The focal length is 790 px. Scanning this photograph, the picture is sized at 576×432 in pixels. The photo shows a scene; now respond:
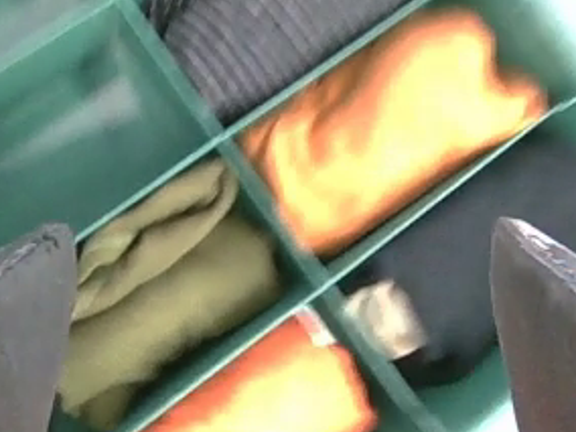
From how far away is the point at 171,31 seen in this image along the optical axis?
0.262 meters

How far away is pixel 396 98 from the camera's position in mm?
272

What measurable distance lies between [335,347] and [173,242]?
0.065m

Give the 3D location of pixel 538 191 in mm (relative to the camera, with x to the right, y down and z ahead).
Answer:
(87, -9, 278)

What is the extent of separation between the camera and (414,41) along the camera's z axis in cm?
27.0

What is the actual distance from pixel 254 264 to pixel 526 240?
0.146 meters

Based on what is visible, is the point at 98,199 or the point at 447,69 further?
the point at 98,199

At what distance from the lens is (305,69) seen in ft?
0.867

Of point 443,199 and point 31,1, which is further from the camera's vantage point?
point 31,1

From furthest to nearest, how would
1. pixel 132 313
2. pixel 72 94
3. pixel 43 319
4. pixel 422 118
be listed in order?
pixel 72 94, pixel 422 118, pixel 132 313, pixel 43 319

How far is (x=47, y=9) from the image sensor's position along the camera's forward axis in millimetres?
303

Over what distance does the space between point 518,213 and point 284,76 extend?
93 millimetres

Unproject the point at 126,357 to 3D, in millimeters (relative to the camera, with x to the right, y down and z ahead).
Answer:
(-51, 44, 252)

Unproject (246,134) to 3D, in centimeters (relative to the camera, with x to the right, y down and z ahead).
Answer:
(-1.4, -2.8, 26.7)

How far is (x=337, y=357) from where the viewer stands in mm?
266

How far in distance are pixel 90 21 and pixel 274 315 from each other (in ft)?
0.371

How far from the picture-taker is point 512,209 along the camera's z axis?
0.902ft

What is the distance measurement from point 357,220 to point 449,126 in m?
0.045

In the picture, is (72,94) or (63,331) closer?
(63,331)

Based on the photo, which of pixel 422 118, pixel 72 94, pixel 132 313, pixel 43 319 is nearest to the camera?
pixel 43 319

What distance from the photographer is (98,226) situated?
0.243m

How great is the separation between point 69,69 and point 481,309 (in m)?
0.168

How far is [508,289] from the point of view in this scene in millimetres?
139
